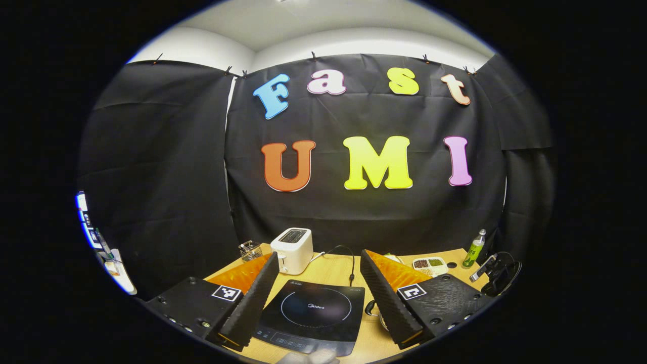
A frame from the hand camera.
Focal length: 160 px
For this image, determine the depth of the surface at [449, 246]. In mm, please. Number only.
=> 621
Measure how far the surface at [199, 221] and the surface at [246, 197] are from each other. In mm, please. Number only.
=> 316
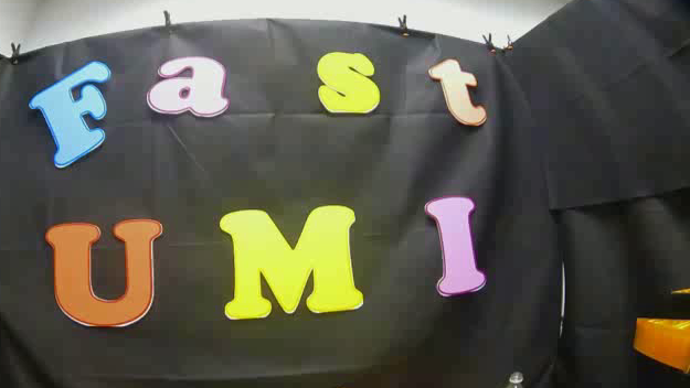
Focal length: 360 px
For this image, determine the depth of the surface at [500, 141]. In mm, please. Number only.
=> 1053
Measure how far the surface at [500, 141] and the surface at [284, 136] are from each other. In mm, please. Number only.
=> 682
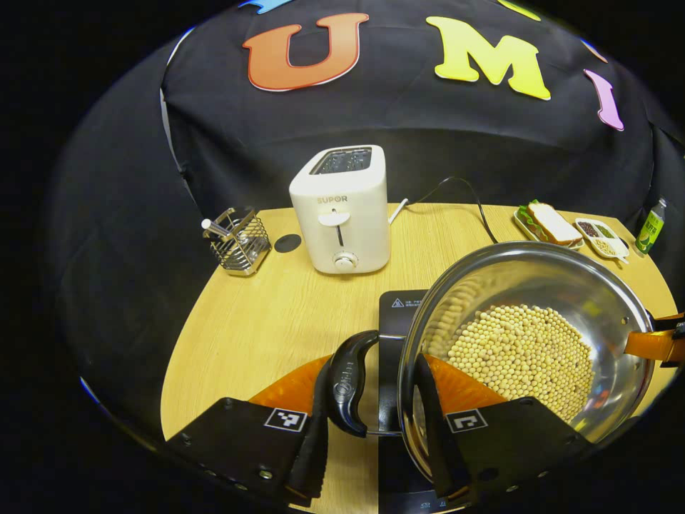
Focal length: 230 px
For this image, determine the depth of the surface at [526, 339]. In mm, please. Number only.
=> 142
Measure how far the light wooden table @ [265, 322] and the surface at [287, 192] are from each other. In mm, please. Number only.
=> 379
